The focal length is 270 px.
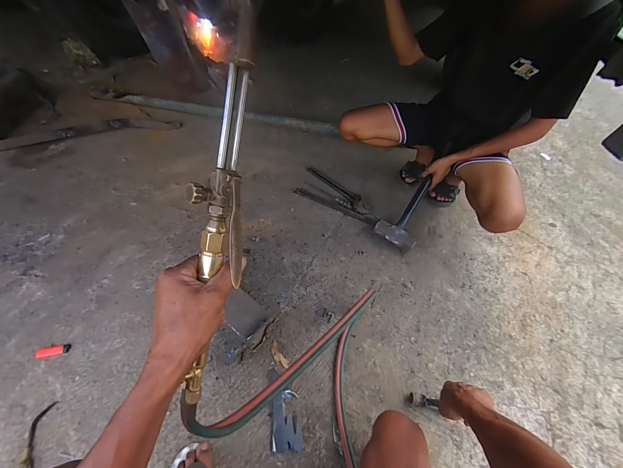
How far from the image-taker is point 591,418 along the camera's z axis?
2.449 ft

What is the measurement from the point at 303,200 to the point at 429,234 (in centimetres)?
52.3

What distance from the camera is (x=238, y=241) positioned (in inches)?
11.42

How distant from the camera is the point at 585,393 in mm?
782

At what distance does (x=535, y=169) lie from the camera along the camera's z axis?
133.8 cm

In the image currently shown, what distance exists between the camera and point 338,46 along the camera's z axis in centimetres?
214.5

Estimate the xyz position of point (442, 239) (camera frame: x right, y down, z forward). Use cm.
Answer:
(50.6, 2.1, 106.3)

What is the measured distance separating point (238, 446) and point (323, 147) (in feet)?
3.952

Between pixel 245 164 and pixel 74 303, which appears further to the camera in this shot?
pixel 245 164

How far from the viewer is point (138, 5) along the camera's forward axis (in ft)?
0.980

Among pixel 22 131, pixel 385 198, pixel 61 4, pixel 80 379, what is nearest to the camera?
pixel 80 379

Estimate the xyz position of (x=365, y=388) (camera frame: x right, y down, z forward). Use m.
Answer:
(0.148, 0.422, 0.752)

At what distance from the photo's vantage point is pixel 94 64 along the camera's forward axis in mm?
1716

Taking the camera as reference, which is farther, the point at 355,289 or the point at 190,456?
the point at 355,289

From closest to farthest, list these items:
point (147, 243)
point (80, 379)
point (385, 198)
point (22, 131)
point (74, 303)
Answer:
point (80, 379)
point (74, 303)
point (147, 243)
point (385, 198)
point (22, 131)

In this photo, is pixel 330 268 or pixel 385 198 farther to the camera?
pixel 385 198

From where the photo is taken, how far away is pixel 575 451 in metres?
0.701

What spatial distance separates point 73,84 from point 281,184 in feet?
4.967

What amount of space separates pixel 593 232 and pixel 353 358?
116.6 cm

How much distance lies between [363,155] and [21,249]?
1.375 meters

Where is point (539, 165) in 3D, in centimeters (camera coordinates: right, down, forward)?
(112.3, -33.6, 135.2)

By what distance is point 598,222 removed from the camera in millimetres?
1165

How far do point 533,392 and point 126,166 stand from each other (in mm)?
1686
